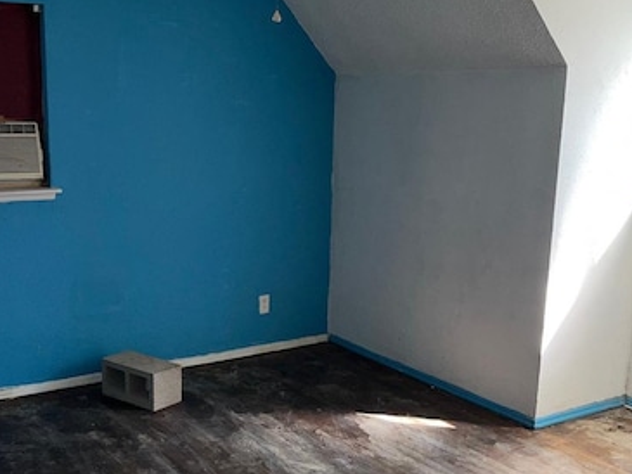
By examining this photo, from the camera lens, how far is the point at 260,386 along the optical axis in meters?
4.12

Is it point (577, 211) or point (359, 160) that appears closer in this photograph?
point (577, 211)

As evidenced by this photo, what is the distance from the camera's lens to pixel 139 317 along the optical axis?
13.7ft

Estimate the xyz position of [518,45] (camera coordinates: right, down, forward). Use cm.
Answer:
(87, -82, 354)

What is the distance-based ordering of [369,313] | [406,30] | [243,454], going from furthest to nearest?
[369,313] → [406,30] → [243,454]

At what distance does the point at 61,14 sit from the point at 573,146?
94.8 inches

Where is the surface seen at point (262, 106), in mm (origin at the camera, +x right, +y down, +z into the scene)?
(-300, -721, 4414)

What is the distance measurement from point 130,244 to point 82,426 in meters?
0.99

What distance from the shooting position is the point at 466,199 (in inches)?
157

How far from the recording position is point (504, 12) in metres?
3.41

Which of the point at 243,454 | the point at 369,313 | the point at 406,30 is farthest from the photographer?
the point at 369,313

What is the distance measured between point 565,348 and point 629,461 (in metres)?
0.57

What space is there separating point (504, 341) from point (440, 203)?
0.78 m

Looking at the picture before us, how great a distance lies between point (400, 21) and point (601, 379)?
1987 mm

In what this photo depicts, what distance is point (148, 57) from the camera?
3.98m

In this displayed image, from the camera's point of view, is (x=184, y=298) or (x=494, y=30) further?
(x=184, y=298)

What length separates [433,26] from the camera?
3.76 m

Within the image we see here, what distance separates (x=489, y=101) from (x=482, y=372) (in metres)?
1.31

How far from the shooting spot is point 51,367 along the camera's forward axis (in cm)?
392

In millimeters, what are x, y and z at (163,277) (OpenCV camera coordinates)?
(-816, 218, 4210)

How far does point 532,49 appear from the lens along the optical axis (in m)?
3.50

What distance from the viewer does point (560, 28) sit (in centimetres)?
338
